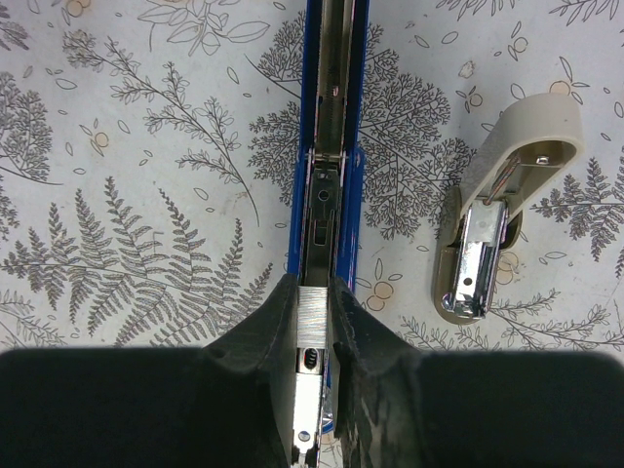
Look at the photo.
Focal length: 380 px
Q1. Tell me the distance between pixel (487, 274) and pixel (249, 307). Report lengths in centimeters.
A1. About 11.8 cm.

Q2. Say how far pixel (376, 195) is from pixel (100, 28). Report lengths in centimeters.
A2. About 15.6 cm.

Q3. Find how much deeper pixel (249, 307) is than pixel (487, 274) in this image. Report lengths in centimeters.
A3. About 3.6 cm.

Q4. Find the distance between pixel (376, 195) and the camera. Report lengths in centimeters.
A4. About 18.4 cm.

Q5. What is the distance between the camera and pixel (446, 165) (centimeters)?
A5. About 17.7 cm.

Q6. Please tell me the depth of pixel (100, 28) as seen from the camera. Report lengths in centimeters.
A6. About 18.3 cm.

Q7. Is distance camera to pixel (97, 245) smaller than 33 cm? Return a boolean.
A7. True

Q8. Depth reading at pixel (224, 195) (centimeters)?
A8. About 19.2 cm.

